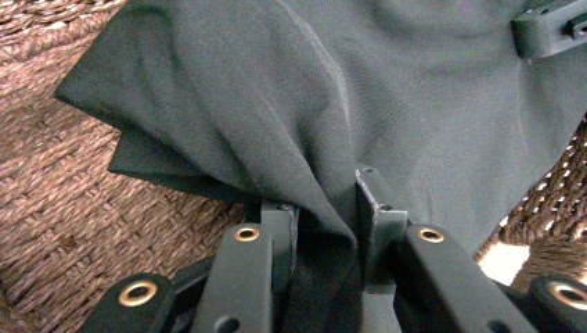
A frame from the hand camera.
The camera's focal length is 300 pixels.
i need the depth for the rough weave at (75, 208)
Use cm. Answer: approximately 16.5 cm
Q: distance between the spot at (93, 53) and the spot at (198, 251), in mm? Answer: approximately 125 mm
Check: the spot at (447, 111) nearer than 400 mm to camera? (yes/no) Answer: yes
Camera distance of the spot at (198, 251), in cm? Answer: approximately 18.2 cm
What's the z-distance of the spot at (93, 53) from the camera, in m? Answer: approximately 0.091 m
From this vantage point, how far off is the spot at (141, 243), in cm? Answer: approximately 17.3 cm
